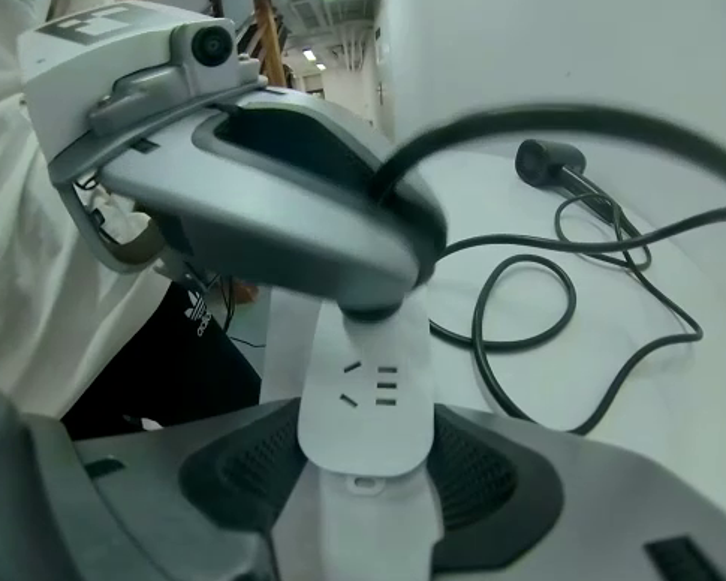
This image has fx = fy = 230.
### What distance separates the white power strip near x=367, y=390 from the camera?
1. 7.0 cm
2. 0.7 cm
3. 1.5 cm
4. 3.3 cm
1.

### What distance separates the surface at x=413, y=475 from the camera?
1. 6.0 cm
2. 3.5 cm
1.

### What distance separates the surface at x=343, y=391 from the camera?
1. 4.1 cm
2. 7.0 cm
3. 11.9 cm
2.

